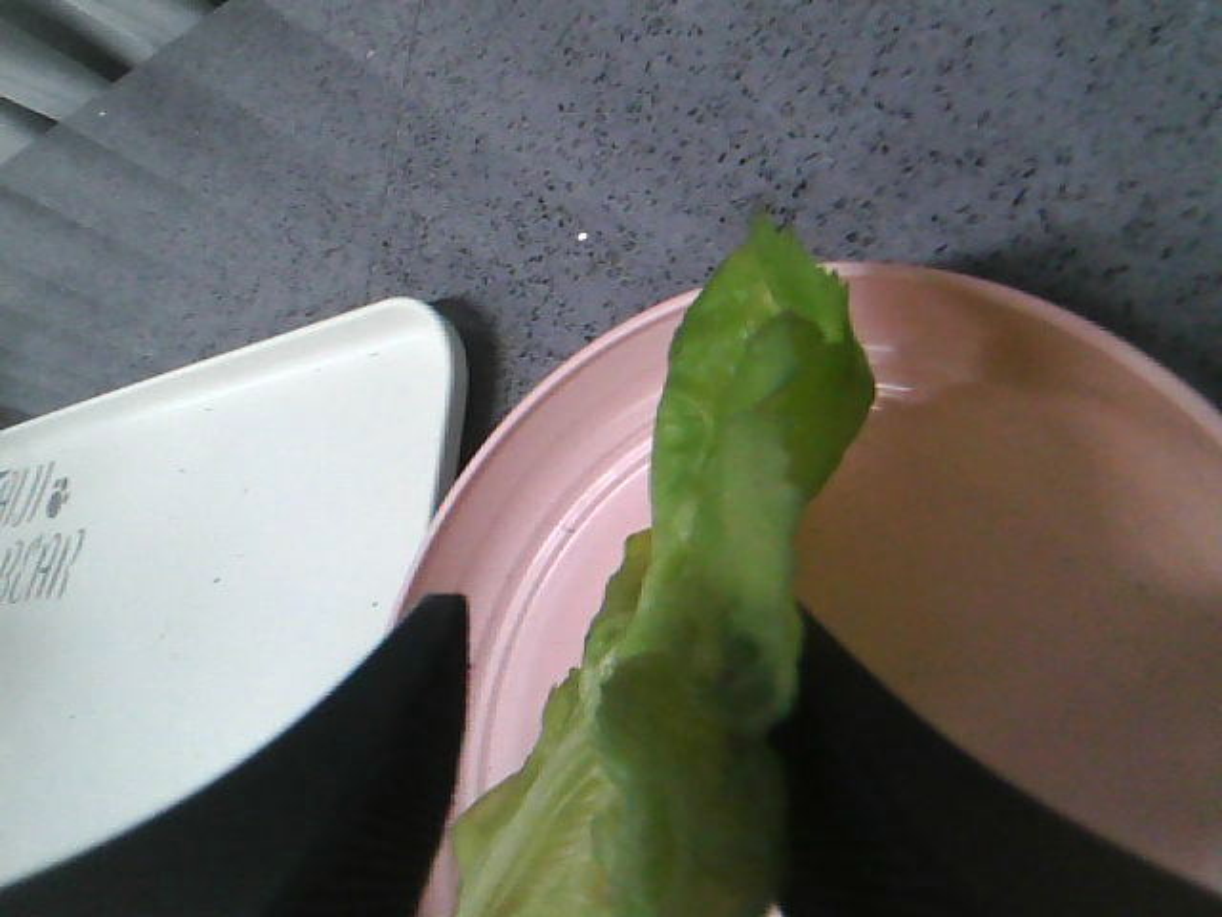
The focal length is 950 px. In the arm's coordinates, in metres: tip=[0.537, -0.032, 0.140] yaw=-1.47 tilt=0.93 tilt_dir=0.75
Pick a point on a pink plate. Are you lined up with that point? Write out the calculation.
Pink plate: pixel (1012, 543)
Going straight down, the gripper lands at: (610, 665)
Gap right in the picture ≈ 0.031 m
Gap up in the picture ≈ 0.025 m
Picture right, in the arm's axes = (cos(yaw), sin(yaw)) = (cos(-1.47), sin(-1.47)) = (0.101, -0.995)
Picture up, in the arm's axes = (-sin(yaw), cos(yaw)) = (0.995, 0.101)
Move = gap right × picture right + gap up × picture up = 0.031 × (0.101, -0.995) + 0.025 × (0.995, 0.101) = (0.028, -0.028) m
Goal = tip + move = (0.537, -0.032) + (0.028, -0.028) = (0.565, -0.060) m
Length of the move = √(0.028² + (-0.028)²) = 0.040 m
Lined up (within 0.02 m)? 0.040 ≥ 0.02, so no
